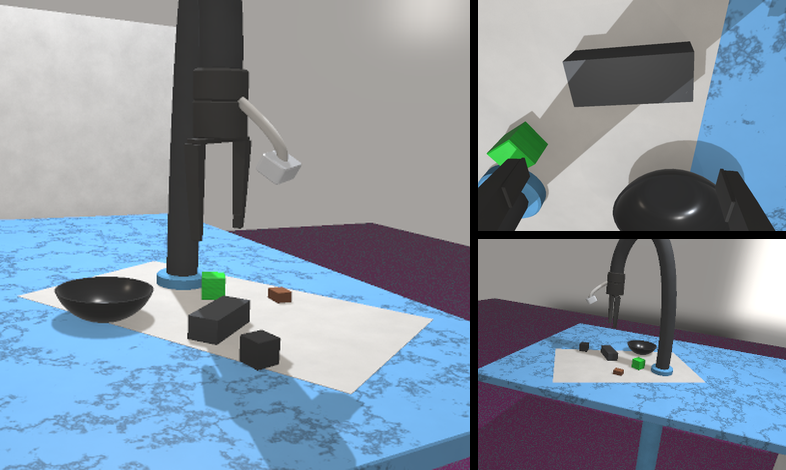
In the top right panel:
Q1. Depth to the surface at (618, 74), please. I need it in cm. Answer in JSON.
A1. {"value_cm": 20.7}

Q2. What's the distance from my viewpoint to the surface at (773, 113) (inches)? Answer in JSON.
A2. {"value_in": 9.8}

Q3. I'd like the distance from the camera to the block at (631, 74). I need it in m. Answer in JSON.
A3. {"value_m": 0.206}

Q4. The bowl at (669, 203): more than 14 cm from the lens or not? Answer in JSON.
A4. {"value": true}

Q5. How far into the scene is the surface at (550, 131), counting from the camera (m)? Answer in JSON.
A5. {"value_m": 0.289}

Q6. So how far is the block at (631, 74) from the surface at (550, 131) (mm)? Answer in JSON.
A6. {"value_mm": 139}

